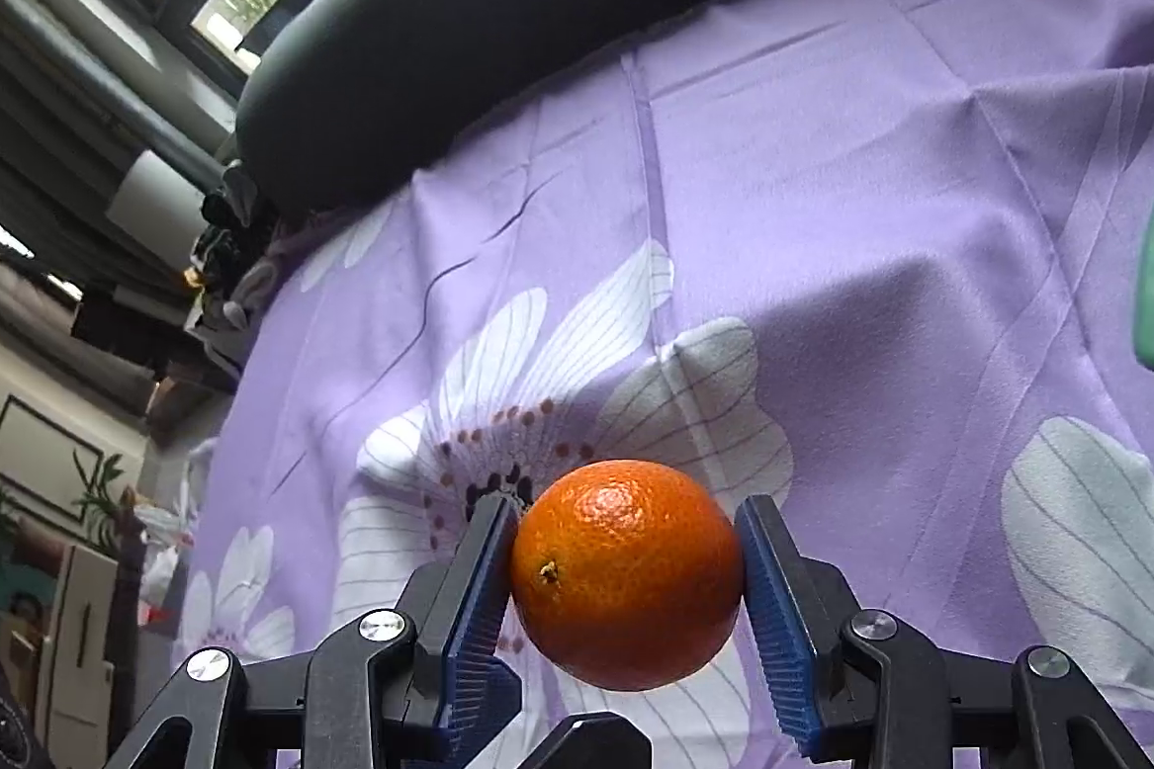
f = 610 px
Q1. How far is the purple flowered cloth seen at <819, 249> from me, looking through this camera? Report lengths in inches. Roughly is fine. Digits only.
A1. 8

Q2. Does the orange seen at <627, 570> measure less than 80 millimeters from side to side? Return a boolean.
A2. true

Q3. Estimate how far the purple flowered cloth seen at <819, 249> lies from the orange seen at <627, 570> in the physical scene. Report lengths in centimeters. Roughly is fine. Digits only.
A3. 16

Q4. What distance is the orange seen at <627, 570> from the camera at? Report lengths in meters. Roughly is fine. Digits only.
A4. 0.09

